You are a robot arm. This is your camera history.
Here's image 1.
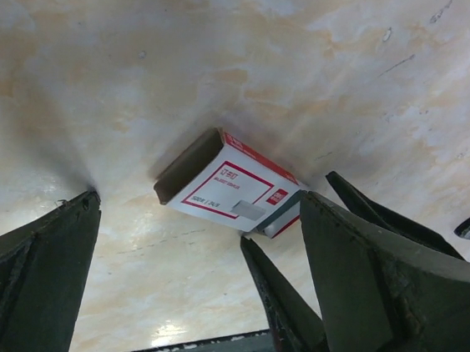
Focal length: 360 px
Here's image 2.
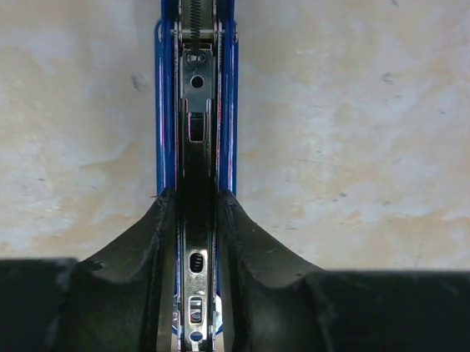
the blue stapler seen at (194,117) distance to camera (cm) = 12
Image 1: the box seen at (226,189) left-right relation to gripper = right
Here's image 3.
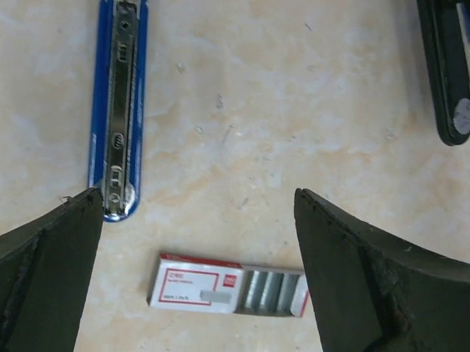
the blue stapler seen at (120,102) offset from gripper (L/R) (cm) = 5 left
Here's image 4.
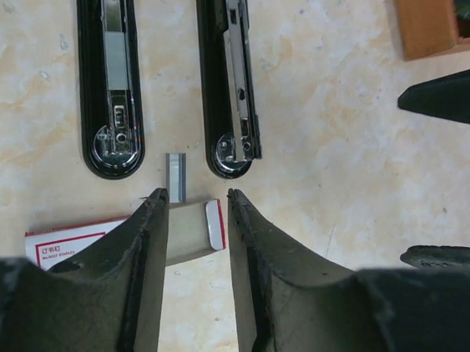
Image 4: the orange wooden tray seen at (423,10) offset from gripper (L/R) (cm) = 20 right
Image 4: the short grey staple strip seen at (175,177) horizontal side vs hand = left
